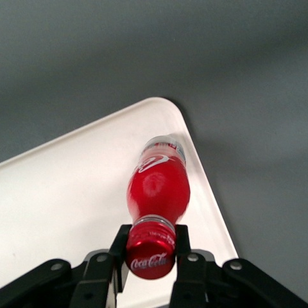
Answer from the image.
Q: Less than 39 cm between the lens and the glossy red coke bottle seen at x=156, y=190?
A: yep
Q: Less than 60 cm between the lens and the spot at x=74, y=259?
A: yep
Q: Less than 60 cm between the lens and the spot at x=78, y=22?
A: yep
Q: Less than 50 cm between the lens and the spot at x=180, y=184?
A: yep
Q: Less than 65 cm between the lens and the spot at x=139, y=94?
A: yep
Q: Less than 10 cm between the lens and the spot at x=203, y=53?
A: nope
